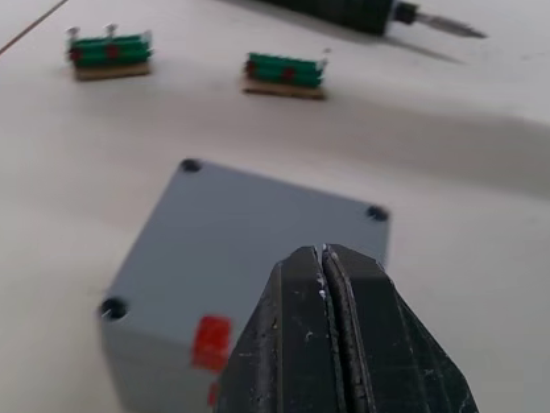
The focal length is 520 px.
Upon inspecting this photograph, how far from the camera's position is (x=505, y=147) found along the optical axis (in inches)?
12.36

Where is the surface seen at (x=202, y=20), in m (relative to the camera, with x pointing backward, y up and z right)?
(-0.364, 0.130, -0.050)

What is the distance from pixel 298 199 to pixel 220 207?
0.027 metres

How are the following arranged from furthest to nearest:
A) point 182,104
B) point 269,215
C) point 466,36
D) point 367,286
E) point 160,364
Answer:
point 466,36 > point 182,104 > point 269,215 > point 160,364 > point 367,286

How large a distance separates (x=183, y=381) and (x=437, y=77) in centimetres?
28.7

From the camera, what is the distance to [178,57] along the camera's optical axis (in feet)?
1.080

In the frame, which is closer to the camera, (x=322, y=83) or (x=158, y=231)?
(x=158, y=231)

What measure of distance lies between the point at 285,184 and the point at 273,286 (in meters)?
0.106

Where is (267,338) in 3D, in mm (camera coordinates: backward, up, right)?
(-70, -18, -1)

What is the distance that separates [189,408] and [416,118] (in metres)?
0.229

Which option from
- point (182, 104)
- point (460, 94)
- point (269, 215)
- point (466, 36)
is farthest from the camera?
point (466, 36)

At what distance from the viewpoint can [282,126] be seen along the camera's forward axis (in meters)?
0.295

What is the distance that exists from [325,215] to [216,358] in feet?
0.205

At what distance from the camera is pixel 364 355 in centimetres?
6.4

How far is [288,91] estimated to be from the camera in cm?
31.3

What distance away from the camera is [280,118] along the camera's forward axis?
300 millimetres

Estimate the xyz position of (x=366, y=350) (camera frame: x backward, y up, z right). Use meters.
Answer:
(-0.064, -0.018, 0.011)

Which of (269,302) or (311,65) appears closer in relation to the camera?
(269,302)

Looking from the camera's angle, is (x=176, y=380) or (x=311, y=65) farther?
(x=311, y=65)

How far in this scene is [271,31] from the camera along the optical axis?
367 millimetres

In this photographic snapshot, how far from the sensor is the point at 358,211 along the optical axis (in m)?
0.178

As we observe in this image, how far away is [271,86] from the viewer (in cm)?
31.4

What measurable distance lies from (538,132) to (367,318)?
313 millimetres
